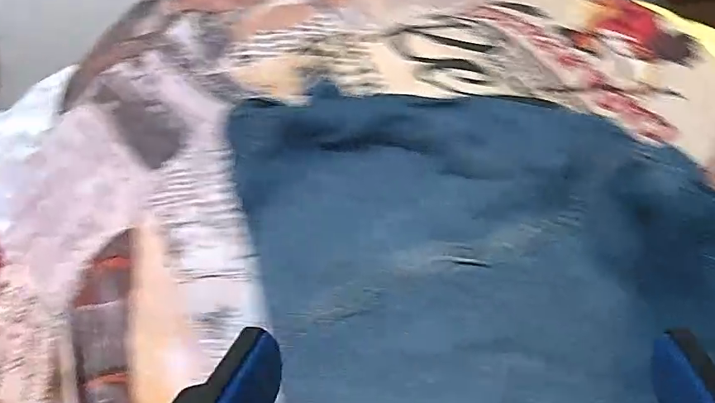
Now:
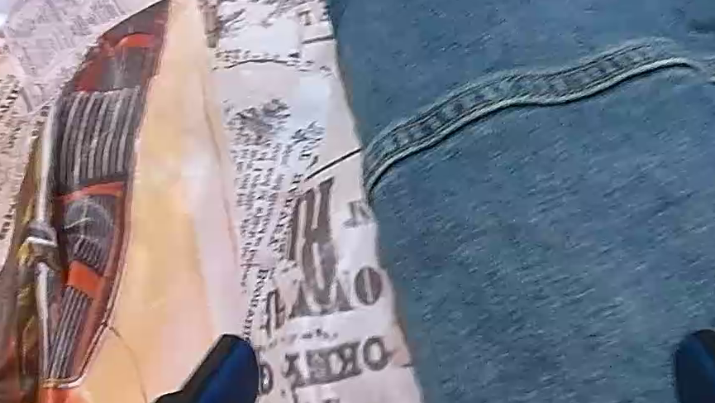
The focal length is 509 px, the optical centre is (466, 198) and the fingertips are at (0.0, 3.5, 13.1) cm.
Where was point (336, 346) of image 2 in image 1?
out of view
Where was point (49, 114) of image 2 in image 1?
[61, 322]
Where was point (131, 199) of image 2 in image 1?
[134, 384]
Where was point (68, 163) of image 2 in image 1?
[83, 359]
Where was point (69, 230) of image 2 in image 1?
out of view
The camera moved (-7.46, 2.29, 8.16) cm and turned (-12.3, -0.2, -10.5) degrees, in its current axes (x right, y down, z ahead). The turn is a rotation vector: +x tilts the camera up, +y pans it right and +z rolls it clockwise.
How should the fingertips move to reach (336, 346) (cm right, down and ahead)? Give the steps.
In image 1: out of view, so can't triangulate
Depth ≈ 18.6 cm
Right of the camera ≈ -5.0 cm
Down from the camera ≈ 5.7 cm
From the fingertips = (right, down, depth) - fingertips = (-5.0, 5.7, 18.6) - (0.0, 3.5, 13.1) = (-5.0, 2.2, 5.5) cm
Between the fingers? no
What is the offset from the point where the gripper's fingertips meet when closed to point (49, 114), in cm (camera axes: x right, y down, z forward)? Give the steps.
In image 1: (61, 322)
Lens distortion: too large to triangulate
Depth ≈ 21.3 cm
Right of the camera ≈ -23.6 cm
Down from the camera ≈ -4.7 cm
From the fingertips = (right, down, depth) - fingertips = (-23.6, -4.7, 21.3) - (0.0, 3.5, 13.1) = (-23.6, -8.2, 8.2) cm
Between the fingers? no
